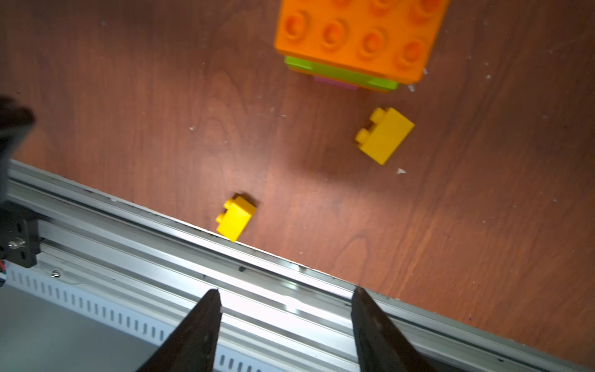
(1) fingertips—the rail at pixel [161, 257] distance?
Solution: 178 millimeters
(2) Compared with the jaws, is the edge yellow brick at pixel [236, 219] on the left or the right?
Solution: Left
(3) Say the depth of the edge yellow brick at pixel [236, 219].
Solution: 179 millimeters
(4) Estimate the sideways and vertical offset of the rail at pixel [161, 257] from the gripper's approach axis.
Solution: 131 millimeters to the left, 73 millimeters down
